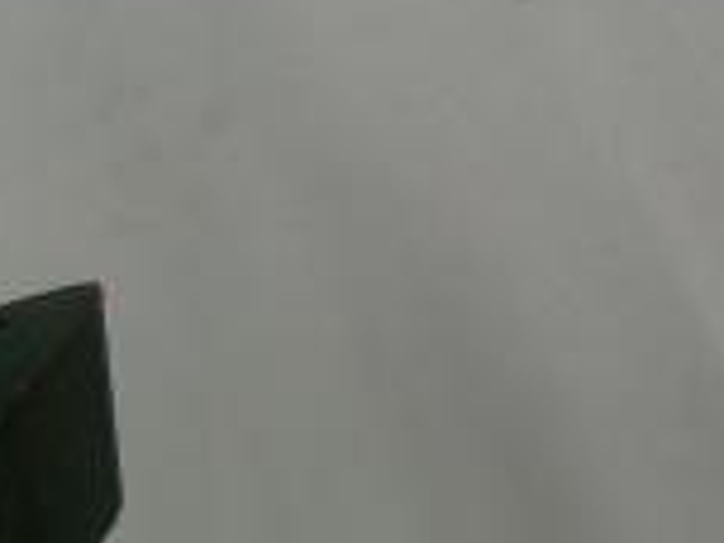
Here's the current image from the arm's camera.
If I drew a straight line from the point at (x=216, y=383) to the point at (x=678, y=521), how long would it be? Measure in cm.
They're about 8.1 cm apart.
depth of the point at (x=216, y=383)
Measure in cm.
It's roughly 18.2 cm from the lens.
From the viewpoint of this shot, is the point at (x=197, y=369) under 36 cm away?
yes
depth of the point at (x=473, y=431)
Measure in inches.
Roughly 6.8 in from the viewpoint.
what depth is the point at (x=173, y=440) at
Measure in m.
That's 0.183 m.
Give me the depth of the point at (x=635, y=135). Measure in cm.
17.0 cm, roughly.
